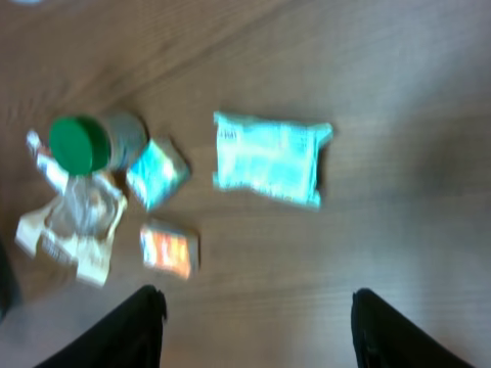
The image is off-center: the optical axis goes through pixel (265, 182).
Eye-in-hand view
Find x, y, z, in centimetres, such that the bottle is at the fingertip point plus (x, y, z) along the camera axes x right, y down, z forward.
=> (-17.2, -7.5, 24.8)
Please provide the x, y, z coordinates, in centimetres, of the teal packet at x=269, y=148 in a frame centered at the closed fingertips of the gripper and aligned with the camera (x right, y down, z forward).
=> (0.4, -6.8, 22.6)
